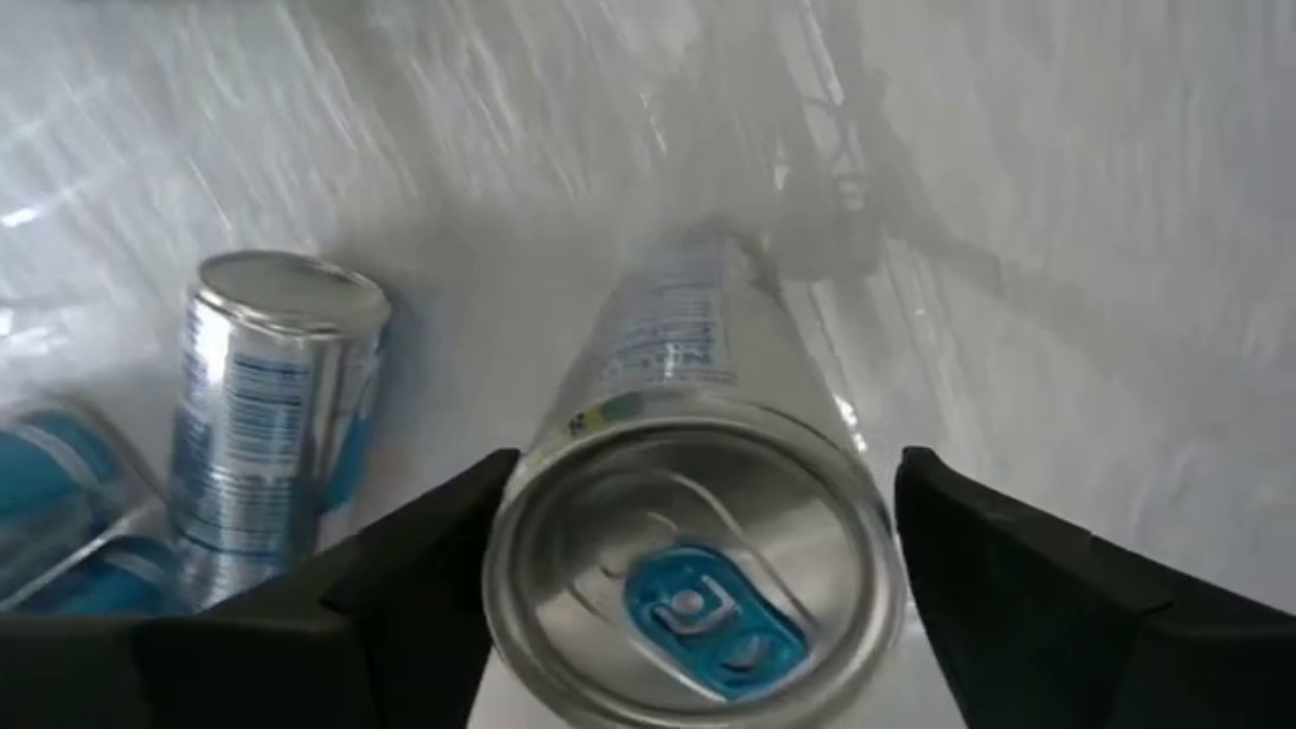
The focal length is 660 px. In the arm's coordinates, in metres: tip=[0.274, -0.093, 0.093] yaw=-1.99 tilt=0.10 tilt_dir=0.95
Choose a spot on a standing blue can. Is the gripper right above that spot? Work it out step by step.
Standing blue can: pixel (689, 487)
Going straight down, the gripper lands at: (713, 484)
Offset right in the image ~ -0.003 m
Offset up in the image ~ 0.014 m
Image right, in the arm's axes = (cos(yaw), sin(yaw)) = (cos(-1.99), sin(-1.99)) = (-0.407, -0.913)
Image up, in the arm's axes = (-sin(yaw), cos(yaw)) = (0.913, -0.407)
Move = offset right * image right + offset up * image up = -0.003 * (-0.407, -0.913) + 0.014 * (0.913, -0.407) = (0.014, -0.003) m
Target = tip + move = (0.274, -0.093) + (0.014, -0.003) = (0.288, -0.096) m
Distance to move = sqrt(0.014**2 + (-0.003)**2) = 0.014 m
Lined up (within 0.02 m)? 0.014 < 0.02, so yes
